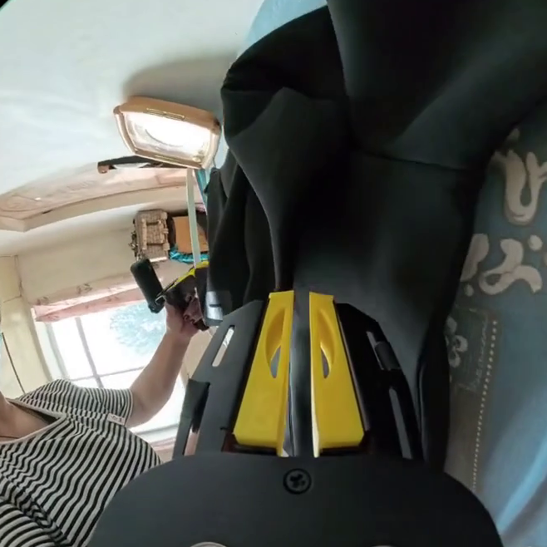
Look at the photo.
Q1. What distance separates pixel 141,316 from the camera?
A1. Close to 422.3 centimeters.

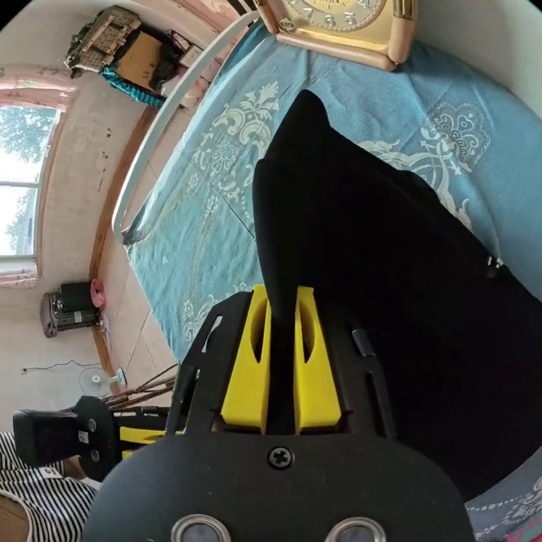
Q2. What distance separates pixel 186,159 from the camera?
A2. Close to 77.1 centimeters.

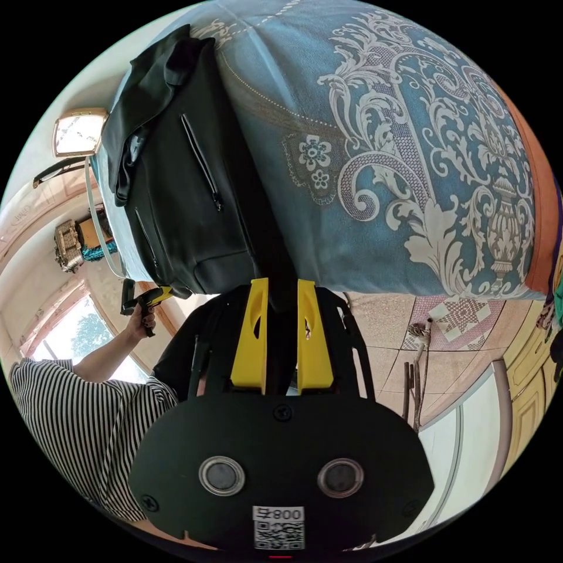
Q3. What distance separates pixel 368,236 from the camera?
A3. Close to 20.8 centimeters.

